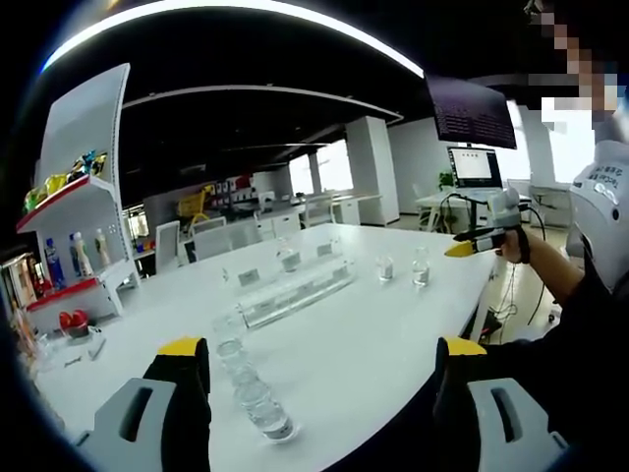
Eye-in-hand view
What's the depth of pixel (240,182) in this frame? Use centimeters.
539.8 centimeters.
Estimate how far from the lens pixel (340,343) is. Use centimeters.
34.2 centimeters.
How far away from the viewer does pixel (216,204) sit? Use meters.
5.203 meters.
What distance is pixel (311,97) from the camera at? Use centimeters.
316.5 centimeters.
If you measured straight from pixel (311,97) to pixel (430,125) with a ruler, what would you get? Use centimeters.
305.7 centimeters.
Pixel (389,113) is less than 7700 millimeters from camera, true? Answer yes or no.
Yes.
